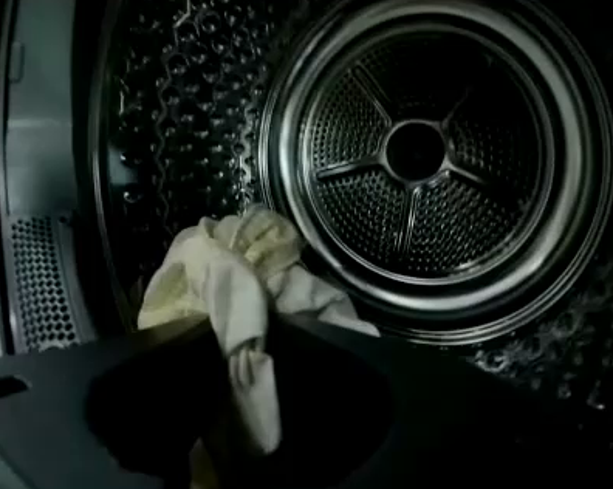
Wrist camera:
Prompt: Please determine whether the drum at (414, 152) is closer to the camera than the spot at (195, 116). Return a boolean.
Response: False

